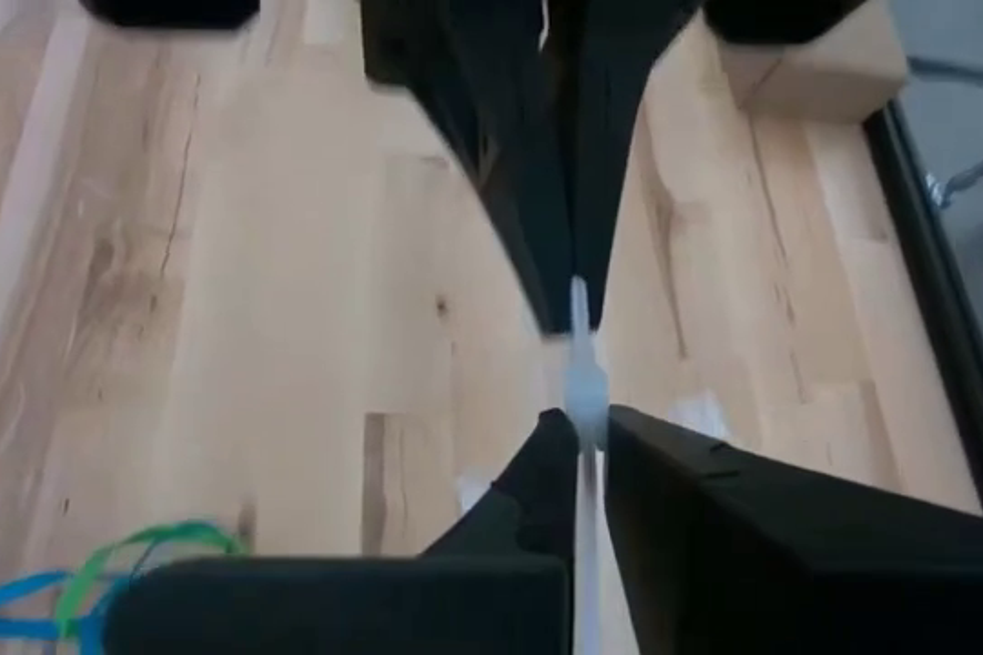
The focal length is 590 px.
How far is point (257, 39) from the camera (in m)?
0.355
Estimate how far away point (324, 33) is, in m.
0.368
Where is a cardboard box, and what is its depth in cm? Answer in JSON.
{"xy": [832, 79], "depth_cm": 40.0}
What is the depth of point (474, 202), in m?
0.347
